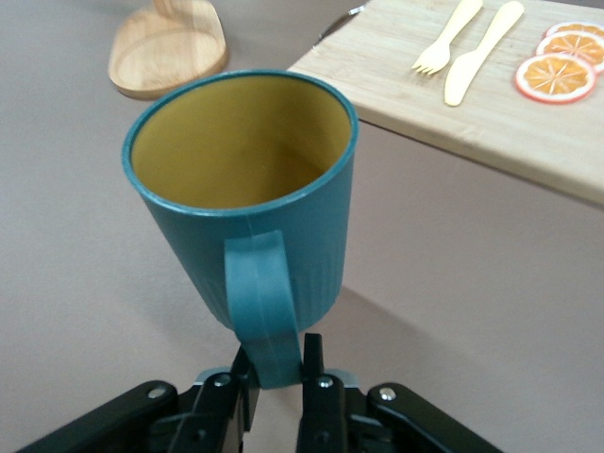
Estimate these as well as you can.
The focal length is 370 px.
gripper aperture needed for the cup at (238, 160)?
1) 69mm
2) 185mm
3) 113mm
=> 1
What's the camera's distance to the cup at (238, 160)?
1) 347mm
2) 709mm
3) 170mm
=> 3
